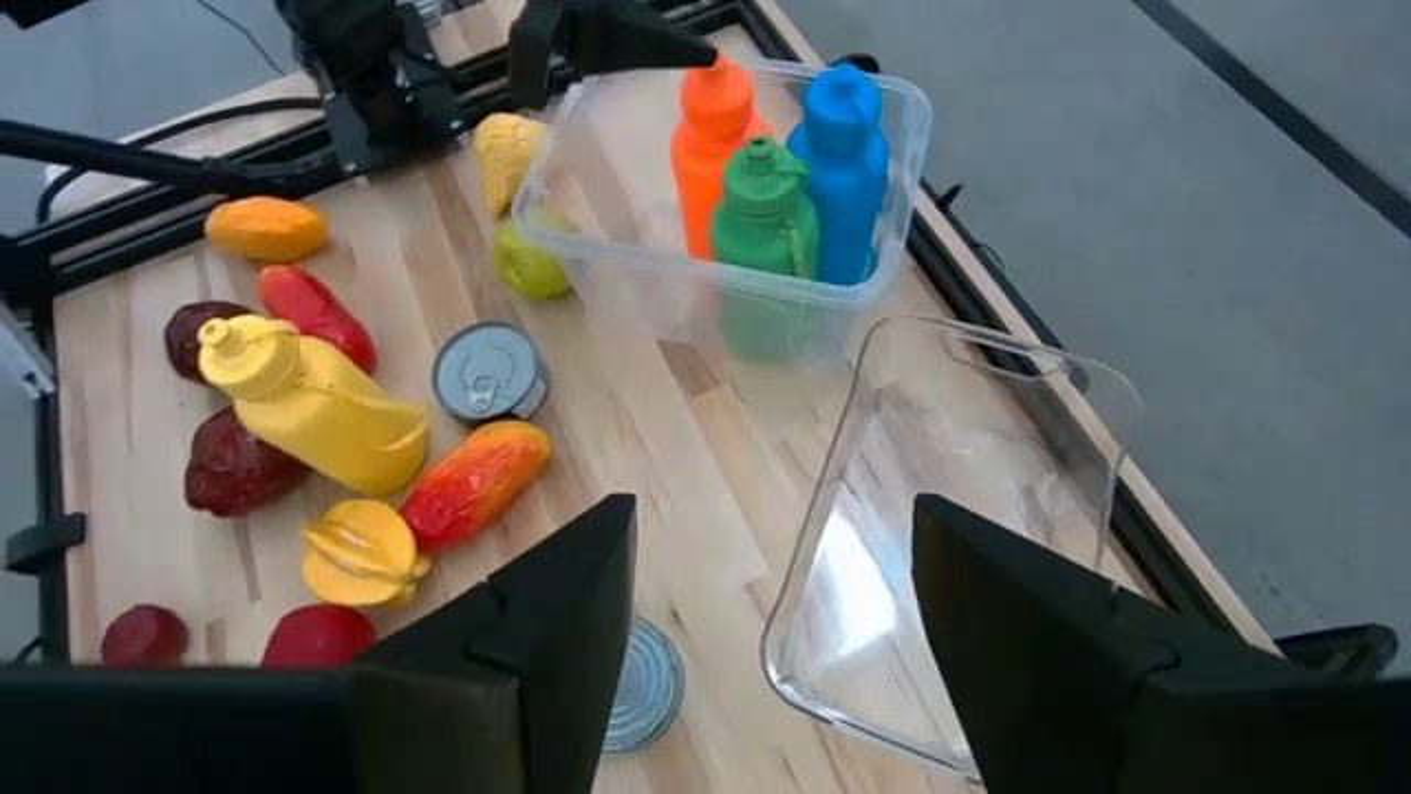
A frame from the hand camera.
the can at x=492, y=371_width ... 9.1cm
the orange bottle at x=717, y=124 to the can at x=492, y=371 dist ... 25.5cm
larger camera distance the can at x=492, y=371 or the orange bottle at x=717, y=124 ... the can
